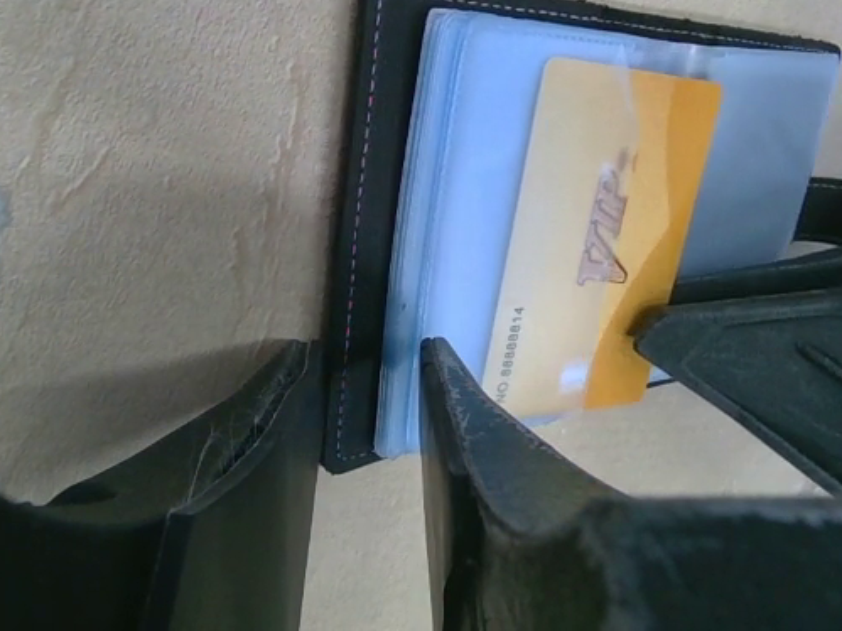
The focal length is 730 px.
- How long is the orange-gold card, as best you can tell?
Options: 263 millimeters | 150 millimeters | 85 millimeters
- 85 millimeters
